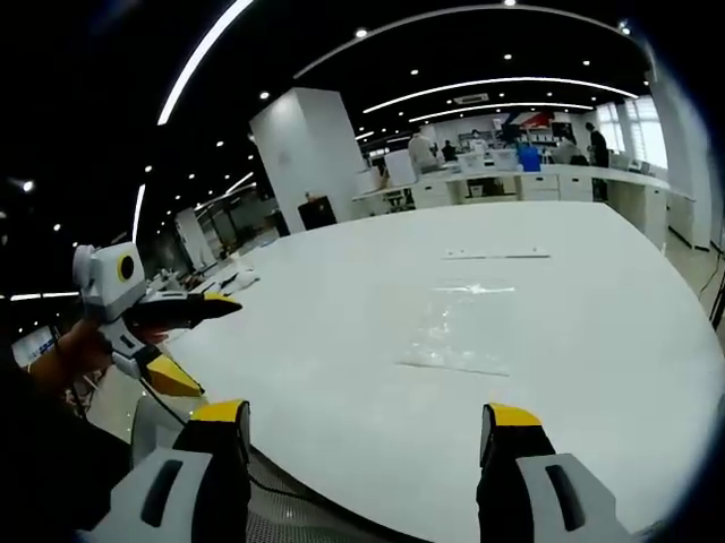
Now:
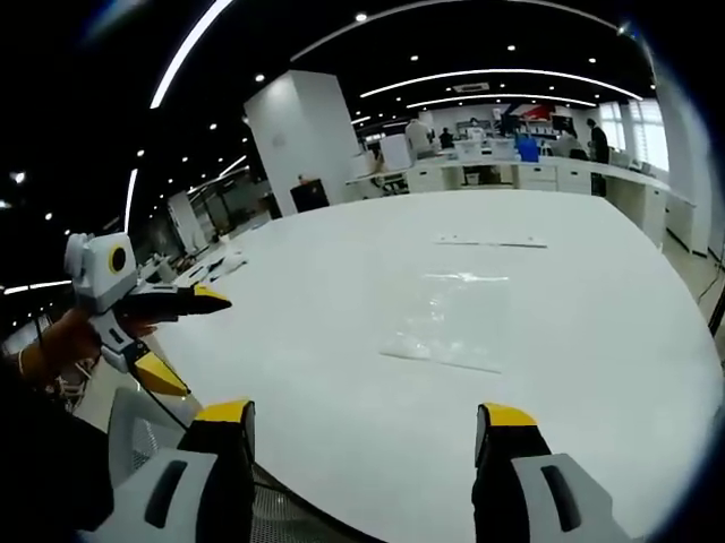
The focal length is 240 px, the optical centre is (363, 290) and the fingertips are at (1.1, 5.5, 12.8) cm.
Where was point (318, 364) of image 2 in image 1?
[333, 374]
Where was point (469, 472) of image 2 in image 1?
[474, 472]
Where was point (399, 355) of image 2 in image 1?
[412, 364]
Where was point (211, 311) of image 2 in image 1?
[222, 315]
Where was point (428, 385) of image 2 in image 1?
[441, 390]
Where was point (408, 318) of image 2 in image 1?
[418, 329]
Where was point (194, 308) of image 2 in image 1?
[205, 314]
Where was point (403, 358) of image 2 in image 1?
[417, 366]
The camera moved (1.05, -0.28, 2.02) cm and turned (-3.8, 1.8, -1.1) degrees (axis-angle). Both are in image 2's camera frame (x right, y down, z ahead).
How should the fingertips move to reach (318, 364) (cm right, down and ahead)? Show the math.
Match in image 1: (333, 374)
Lens distortion: small
Corrected for the turn = (333, 374) rotated by (3.8, -1.8, 1.1) degrees = (325, 356)
Parallax in y = 356 - 364 = -8 px, too small to triangulate
Estimated depth: about 34.6 cm
Right of the camera: about -6.7 cm
Down from the camera: about 11.4 cm
Offset = (right, down, depth) - fingertips = (-6.7, 11.4, 34.6) - (1.1, 5.5, 12.8) = (-7.8, 5.9, 21.8) cm
Would closing now pinch that exact spot? no
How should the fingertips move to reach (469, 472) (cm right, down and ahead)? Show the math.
Match in image 1: (474, 472)
Lens distortion: too large to triangulate
Estimated depth: about 16.2 cm
Right of the camera: about 10.2 cm
Down from the camera: about 17.5 cm
Offset = (right, down, depth) - fingertips = (10.2, 17.5, 16.2) - (1.1, 5.5, 12.8) = (9.1, 12.0, 3.4) cm
Would closing now pinch that exact spot? no
